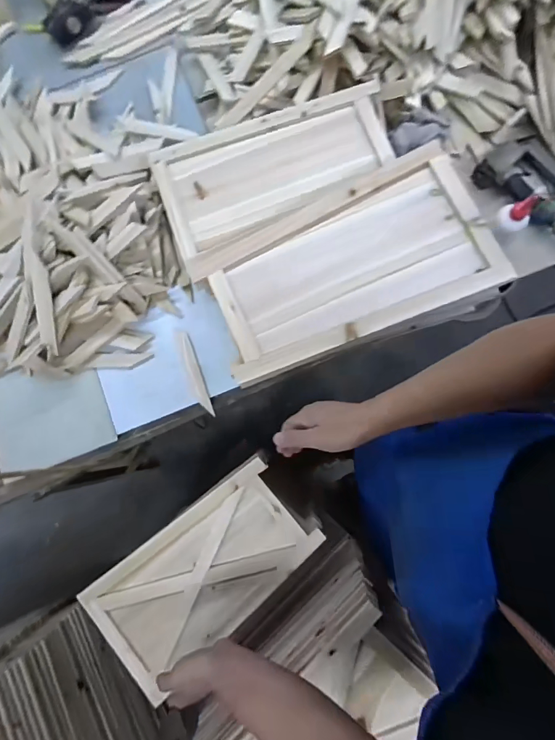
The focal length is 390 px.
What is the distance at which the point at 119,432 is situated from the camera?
78.5 centimetres

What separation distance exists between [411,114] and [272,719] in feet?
3.308

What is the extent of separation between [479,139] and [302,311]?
0.573 meters

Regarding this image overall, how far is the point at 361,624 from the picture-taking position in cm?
61.9

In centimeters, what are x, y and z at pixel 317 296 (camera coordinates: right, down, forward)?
(6.2, -11.3, 59.7)

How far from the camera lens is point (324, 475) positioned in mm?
1413

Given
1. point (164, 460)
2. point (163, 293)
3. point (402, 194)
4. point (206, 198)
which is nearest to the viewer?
point (402, 194)

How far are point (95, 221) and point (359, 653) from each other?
88.0 centimetres

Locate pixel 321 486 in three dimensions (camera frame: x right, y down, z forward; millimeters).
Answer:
(148, 393, 1295)

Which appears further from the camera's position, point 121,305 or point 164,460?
point 164,460

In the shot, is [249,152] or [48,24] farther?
[48,24]

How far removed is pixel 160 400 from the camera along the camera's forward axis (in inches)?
31.58

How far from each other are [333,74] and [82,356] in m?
0.771

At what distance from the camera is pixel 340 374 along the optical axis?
4.154 feet

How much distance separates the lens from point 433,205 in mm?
613

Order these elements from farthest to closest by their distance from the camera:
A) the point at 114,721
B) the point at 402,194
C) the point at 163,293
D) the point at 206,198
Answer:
1. the point at 114,721
2. the point at 163,293
3. the point at 206,198
4. the point at 402,194

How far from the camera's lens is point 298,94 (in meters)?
0.796

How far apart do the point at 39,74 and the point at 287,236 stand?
73.1 centimetres

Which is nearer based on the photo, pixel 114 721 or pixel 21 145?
pixel 21 145

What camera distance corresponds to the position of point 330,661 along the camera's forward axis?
0.610 metres

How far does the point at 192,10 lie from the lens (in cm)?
86.2

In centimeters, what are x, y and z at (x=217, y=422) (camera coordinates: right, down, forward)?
(-21.7, 19.0, 140.7)

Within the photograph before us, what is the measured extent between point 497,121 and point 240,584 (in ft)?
3.446
